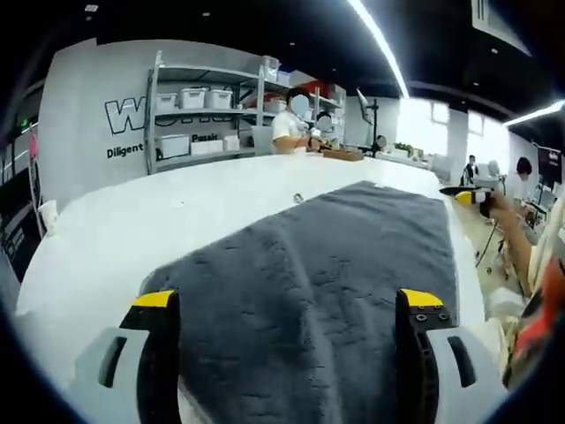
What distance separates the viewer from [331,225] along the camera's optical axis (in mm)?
307

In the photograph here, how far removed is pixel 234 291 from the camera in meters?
0.17

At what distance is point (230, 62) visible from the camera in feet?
7.57

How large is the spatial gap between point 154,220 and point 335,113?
5.51 m

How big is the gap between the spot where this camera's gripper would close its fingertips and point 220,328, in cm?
7.0

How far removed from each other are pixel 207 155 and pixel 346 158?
1717 mm

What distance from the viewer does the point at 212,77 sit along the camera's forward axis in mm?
1939

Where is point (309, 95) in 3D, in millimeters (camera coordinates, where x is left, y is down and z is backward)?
(-225, -1133, -1571)

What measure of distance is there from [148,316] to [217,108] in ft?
7.94

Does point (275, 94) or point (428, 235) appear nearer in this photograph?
point (428, 235)

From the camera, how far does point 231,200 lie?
43.2 centimetres

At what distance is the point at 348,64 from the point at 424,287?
4.93 m

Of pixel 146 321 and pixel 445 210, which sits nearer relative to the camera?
pixel 146 321

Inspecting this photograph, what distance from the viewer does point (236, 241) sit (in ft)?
0.83

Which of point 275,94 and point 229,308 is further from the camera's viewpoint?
point 275,94

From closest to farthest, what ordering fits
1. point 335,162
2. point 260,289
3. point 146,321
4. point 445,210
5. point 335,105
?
1. point 146,321
2. point 260,289
3. point 445,210
4. point 335,162
5. point 335,105

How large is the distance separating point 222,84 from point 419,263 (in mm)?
3271

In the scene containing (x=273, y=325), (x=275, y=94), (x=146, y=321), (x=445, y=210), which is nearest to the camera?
(x=146, y=321)

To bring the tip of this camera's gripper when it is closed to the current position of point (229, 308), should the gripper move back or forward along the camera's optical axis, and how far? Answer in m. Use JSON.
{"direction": "forward", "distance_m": 0.023}

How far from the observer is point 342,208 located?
0.38 m

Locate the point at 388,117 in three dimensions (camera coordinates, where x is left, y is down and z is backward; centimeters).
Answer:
(-336.1, -307.2, -490.2)

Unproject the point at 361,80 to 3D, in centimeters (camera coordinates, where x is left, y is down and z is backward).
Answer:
(-219.1, -381.4, -414.7)

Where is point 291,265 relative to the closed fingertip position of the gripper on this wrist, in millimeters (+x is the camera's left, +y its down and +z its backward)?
(-9, 12, -85)

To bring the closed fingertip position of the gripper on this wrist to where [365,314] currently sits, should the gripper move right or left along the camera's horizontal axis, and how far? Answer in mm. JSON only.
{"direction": "right", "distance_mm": 74}

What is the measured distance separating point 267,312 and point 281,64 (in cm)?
458.4

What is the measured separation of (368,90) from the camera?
473.1cm

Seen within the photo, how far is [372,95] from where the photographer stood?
4.96m
